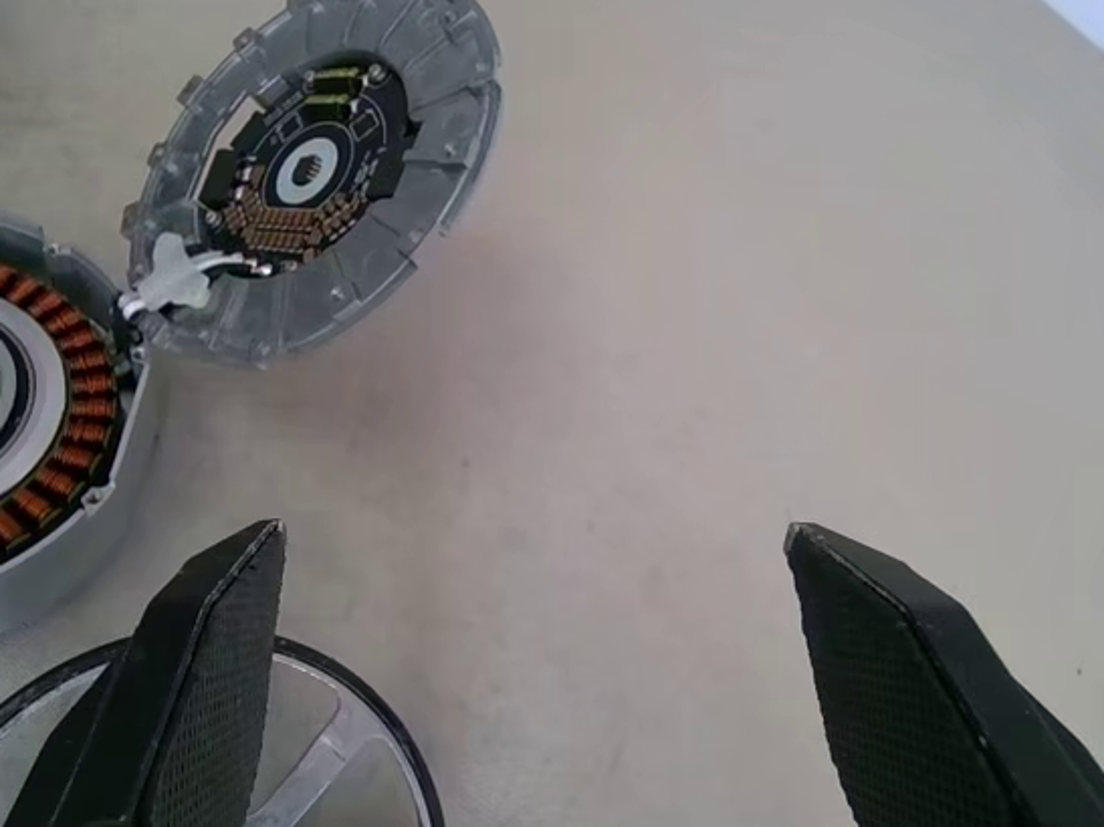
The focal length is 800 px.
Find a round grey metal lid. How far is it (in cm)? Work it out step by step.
Position in the image: (408, 31)
Endpoints: (141, 324), (481, 11)
Apparent span = √((481 - 141)² + (324 - 11)²) = 462 px
Actual span ≈ 8.5 cm
Depth = focal length × actual span / apparent span = 800 × 8.5 / 462 = 14.7 cm
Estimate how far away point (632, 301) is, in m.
0.239
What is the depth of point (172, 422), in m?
0.179
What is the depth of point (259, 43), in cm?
17.3
